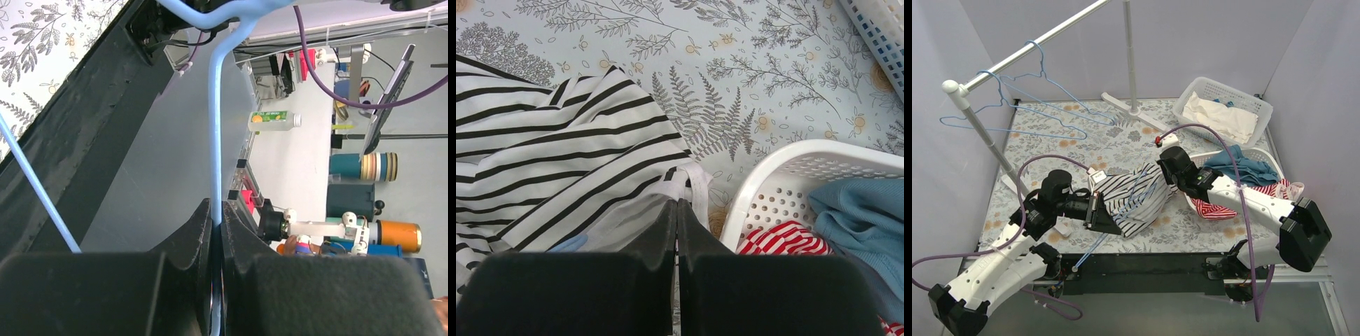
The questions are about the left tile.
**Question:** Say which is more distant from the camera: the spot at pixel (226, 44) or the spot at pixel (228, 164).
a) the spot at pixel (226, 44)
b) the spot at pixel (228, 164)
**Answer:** b

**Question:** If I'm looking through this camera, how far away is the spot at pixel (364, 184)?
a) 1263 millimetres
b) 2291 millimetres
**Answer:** b

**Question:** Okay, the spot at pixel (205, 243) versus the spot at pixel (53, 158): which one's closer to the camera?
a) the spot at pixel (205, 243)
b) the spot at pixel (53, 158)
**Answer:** a

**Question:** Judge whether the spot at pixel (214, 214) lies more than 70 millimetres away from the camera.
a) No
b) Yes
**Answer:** b

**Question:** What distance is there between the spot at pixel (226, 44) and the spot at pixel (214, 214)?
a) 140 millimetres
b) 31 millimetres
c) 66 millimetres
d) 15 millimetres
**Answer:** c

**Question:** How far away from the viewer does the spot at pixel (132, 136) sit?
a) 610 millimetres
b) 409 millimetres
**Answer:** b

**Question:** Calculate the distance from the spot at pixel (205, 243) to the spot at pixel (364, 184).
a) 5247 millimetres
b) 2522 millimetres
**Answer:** b

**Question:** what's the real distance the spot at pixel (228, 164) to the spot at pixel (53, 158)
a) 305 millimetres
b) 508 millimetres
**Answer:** b

